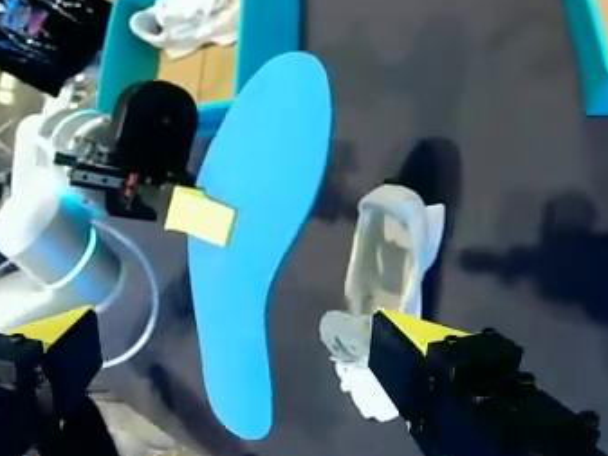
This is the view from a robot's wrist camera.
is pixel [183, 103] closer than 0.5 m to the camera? Yes.
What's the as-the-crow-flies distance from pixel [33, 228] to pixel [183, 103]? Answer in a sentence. It comes to 0.221 m.
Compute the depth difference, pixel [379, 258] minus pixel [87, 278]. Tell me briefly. by 0.071 m
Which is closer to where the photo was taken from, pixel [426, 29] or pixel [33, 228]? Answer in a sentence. The nearer one is pixel [33, 228].
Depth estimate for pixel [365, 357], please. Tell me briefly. 0.329 m.
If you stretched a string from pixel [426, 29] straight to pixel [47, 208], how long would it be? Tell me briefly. roughly 0.518 m
